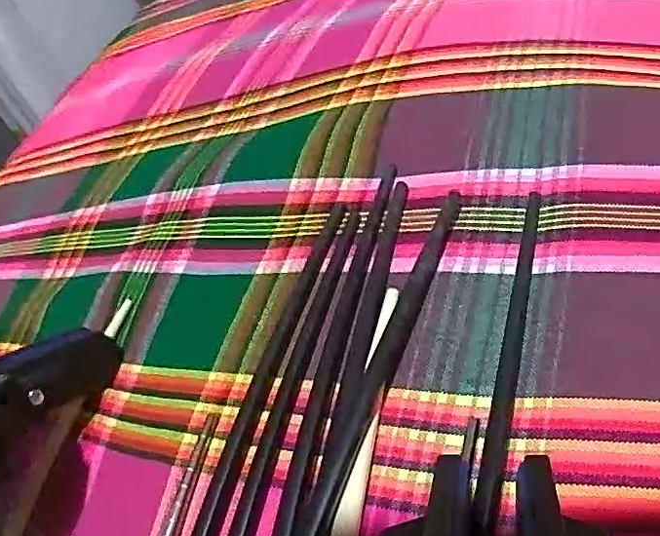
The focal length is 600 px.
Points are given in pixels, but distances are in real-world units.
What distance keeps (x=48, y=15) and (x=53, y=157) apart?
3.256 ft

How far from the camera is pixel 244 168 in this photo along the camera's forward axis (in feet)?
0.77

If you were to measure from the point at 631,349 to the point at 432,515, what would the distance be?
6.5 centimetres

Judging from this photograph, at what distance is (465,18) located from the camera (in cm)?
24.2

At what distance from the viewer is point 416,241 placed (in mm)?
174

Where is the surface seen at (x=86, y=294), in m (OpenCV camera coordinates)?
(-0.103, 0.009, 0.237)

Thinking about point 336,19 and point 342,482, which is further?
point 336,19

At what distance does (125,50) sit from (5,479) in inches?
15.15

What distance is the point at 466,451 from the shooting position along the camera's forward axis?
0.417 feet

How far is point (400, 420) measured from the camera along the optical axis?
0.14 meters

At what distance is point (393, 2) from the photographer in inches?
11.26

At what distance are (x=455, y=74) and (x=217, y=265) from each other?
111 millimetres

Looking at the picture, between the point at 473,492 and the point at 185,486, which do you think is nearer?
the point at 473,492

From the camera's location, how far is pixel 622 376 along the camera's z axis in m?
0.12

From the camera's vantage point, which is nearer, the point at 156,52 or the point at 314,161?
the point at 314,161

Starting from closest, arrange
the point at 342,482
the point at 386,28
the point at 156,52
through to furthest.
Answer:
the point at 342,482 → the point at 386,28 → the point at 156,52

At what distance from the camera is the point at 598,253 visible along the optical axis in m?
0.14

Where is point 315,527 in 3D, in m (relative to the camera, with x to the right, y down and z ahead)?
(-0.006, 0.060, 0.132)

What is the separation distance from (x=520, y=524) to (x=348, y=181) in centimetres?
13.8

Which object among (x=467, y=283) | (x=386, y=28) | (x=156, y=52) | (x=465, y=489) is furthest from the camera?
(x=156, y=52)

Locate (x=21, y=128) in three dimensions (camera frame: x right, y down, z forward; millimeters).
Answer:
(-747, -335, 1268)

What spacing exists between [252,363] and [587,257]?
0.10 metres

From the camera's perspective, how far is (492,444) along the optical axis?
0.12 metres
